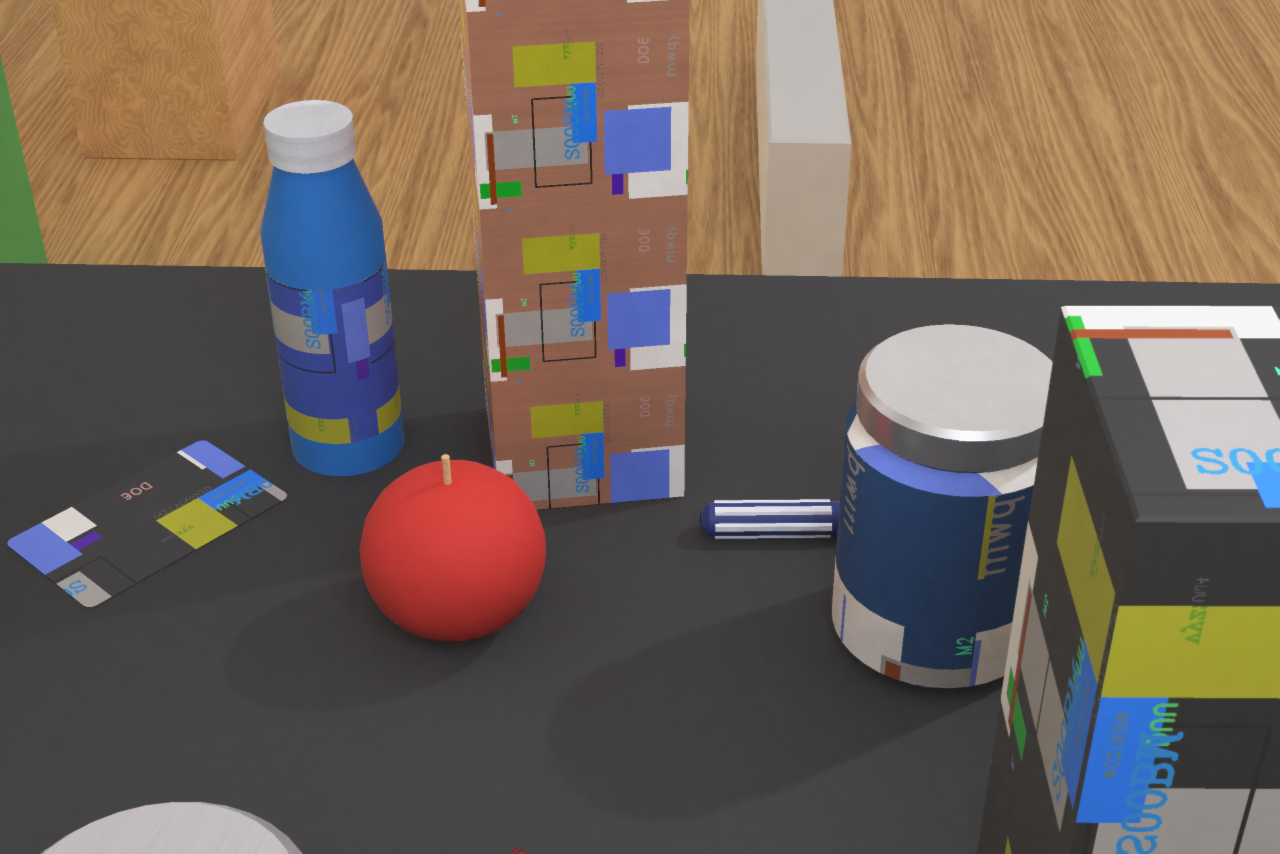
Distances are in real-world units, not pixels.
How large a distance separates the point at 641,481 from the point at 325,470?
0.393 feet

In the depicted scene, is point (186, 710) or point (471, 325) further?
point (471, 325)

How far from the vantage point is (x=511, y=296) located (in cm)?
59.1

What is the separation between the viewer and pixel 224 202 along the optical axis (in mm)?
2673

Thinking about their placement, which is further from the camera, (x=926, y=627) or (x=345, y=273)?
(x=345, y=273)

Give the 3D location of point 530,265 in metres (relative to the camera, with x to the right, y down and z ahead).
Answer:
(-0.036, -0.054, 0.586)

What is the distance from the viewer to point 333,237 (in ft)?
1.994

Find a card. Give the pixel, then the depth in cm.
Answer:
[145, 523], 63.9 cm

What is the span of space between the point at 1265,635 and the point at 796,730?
0.228 meters

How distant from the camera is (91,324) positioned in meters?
0.752

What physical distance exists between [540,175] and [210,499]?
0.185 meters

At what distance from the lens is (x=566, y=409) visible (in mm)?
621

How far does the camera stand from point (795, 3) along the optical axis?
2677mm

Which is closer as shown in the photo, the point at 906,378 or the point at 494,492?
the point at 906,378

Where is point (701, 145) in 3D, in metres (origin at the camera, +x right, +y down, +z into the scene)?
(0.098, -0.449, 2.822)

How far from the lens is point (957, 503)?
1.697ft

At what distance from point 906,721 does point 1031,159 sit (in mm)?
2339

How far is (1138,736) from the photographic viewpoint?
1.183 ft

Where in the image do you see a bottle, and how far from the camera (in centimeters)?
(329,294), 61.8 centimeters
